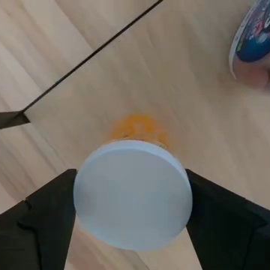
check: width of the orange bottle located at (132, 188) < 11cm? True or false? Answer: True
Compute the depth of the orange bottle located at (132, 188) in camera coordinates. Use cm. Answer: 8.9
